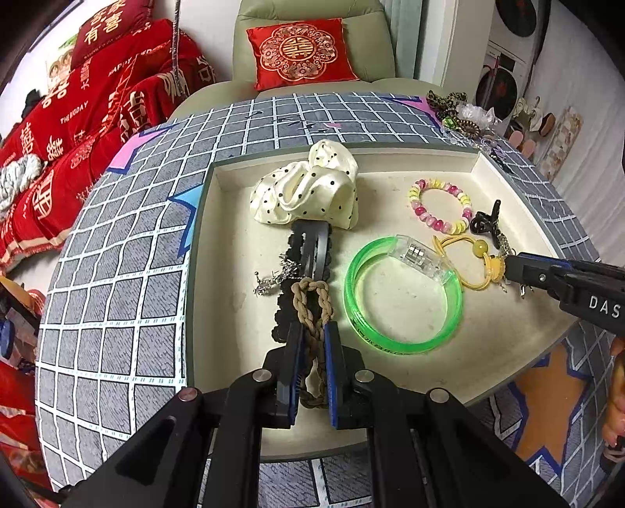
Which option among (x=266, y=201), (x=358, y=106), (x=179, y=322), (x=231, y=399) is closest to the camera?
(x=231, y=399)

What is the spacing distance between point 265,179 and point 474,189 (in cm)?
22.0

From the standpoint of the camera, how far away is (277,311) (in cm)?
13.6

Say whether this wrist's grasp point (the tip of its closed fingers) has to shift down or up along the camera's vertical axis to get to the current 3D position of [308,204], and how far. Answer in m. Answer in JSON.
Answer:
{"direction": "up", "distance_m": 0.072}

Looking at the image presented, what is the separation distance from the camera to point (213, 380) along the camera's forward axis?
0.362ft

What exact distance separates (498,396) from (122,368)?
259 mm

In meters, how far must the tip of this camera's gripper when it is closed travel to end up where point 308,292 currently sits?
0.02

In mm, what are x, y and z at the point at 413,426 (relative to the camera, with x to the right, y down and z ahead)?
(33, 53, 63)

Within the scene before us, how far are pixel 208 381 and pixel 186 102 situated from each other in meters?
0.80

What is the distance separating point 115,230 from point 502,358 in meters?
0.36

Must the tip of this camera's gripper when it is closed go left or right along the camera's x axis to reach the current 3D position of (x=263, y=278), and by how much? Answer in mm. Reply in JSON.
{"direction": "left", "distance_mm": 34}

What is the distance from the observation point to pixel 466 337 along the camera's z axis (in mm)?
131

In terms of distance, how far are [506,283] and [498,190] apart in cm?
11.9

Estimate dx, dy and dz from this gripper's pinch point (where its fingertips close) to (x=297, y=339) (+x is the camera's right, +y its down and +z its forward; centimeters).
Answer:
(-0.7, -0.4, -2.9)

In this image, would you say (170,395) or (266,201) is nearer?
(170,395)

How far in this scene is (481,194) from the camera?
0.694 ft

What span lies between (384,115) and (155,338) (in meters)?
0.40

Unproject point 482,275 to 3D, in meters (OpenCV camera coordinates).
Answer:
(0.130, 0.006, 0.155)

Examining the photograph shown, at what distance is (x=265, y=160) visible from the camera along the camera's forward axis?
189mm

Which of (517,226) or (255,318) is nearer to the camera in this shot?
(255,318)

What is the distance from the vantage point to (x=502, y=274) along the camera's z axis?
139mm

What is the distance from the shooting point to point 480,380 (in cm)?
11.5

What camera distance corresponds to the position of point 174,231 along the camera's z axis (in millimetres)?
185

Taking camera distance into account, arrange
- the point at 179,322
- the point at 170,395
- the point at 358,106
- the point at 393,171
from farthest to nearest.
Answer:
1. the point at 358,106
2. the point at 393,171
3. the point at 179,322
4. the point at 170,395

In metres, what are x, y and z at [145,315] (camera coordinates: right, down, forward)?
(-0.125, 0.035, 0.142)

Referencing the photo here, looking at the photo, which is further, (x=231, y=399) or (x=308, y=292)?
(x=308, y=292)

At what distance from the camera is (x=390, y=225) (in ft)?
0.59
